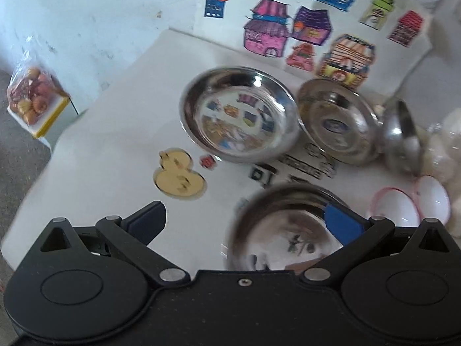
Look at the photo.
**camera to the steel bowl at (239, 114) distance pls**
13.9in

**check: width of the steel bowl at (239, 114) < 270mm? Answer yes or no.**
yes

